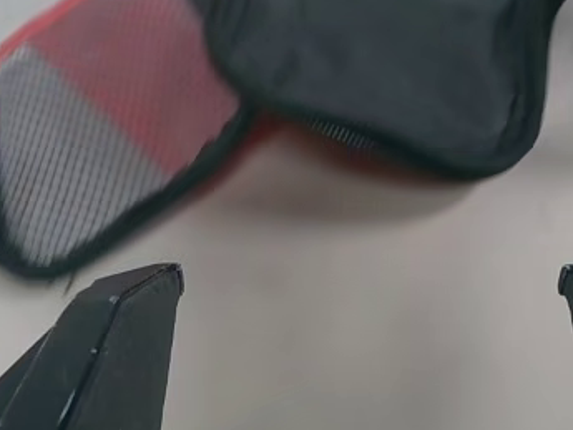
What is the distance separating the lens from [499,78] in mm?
220

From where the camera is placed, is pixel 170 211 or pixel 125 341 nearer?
pixel 125 341

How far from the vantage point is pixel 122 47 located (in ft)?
0.717

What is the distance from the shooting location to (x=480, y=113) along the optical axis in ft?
0.690

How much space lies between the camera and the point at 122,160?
0.669 ft

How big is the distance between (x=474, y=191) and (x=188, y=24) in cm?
10.9

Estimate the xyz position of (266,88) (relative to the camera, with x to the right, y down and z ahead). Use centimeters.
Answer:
(-0.6, -3.7, 19.4)

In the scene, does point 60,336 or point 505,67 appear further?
point 505,67

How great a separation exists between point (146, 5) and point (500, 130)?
0.125m

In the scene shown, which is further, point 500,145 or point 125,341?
point 500,145

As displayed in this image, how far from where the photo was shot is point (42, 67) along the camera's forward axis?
0.716ft

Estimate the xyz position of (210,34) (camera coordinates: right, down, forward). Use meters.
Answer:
(-0.024, -0.057, 0.208)

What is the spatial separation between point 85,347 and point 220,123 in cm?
14.3

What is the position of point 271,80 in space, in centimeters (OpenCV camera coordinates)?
(-0.4, -4.0, 19.6)

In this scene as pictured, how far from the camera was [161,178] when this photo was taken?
200 mm

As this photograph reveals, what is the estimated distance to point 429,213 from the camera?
0.204 m

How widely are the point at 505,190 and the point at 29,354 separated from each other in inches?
6.79

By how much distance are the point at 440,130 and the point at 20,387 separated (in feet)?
0.527

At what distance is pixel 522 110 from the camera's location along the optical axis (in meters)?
0.214

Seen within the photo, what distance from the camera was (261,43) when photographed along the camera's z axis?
205 millimetres

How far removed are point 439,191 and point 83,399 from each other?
162mm
